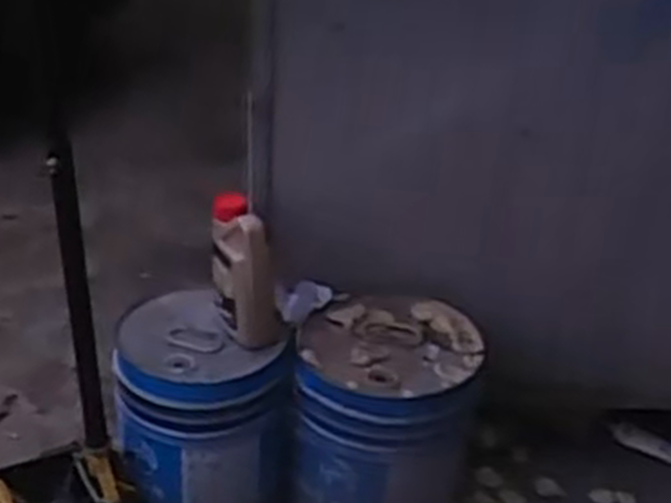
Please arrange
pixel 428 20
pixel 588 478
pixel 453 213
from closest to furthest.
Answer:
pixel 428 20, pixel 453 213, pixel 588 478

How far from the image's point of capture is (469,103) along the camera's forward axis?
1616 millimetres

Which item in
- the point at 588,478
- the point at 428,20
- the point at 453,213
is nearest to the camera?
the point at 428,20

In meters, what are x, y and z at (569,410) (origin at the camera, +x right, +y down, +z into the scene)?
(0.401, 0.286, 1.994)

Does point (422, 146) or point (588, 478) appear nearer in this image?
point (422, 146)

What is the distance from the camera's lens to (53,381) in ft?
7.313

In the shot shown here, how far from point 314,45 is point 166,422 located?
59.1 centimetres

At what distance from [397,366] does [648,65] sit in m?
0.532

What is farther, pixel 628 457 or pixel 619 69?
pixel 628 457

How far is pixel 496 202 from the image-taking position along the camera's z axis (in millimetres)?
1710

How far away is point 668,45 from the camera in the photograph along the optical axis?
5.287 ft

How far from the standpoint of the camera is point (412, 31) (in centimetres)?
156.5

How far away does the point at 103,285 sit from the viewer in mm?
2477

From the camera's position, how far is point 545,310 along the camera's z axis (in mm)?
1844

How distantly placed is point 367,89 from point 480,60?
0.513 ft

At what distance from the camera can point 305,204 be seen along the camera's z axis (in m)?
1.705

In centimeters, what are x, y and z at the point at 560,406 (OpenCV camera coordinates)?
(38.3, 27.8, 197.9)

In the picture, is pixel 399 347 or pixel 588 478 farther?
pixel 588 478

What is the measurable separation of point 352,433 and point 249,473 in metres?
0.170

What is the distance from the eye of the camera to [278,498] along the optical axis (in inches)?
65.37

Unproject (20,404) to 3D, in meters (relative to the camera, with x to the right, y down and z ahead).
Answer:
(-0.627, 0.306, 2.045)

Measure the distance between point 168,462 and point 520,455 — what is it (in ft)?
2.168

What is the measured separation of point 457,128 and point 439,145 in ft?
0.116
